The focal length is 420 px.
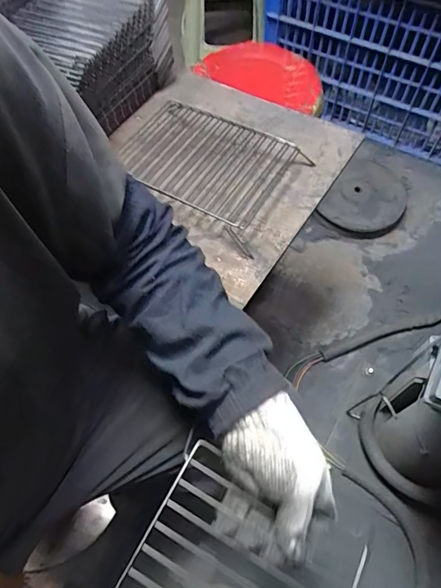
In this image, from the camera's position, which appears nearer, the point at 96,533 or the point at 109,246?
the point at 109,246

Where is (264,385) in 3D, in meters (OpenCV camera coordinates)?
(0.038, 0.081, 0.367)

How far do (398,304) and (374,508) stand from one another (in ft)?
1.70

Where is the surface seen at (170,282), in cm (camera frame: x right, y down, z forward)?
(-4.8, -1.0, 39.2)

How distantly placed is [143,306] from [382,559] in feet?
2.60

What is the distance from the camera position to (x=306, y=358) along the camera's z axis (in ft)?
3.43

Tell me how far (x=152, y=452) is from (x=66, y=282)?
0.824ft

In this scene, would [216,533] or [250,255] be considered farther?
[250,255]

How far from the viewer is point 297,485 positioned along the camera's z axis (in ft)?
1.14

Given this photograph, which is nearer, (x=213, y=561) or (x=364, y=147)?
(x=213, y=561)

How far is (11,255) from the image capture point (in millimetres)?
270

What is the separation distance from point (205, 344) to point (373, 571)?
0.76 meters

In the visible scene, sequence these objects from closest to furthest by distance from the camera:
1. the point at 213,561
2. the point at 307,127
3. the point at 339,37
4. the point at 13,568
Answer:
the point at 13,568
the point at 213,561
the point at 307,127
the point at 339,37

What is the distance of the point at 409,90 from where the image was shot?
1.32 metres

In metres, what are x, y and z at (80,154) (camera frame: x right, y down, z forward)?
(-0.099, -0.099, 0.293)

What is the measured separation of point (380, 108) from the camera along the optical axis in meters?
1.41

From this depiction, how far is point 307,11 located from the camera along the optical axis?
1.26m

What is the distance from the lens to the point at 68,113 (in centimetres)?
28.2

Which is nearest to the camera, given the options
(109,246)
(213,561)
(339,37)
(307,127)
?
(109,246)

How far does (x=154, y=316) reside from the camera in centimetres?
39.7

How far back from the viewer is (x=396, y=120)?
4.572 feet

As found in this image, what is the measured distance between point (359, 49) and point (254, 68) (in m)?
0.35

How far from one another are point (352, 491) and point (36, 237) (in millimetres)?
855
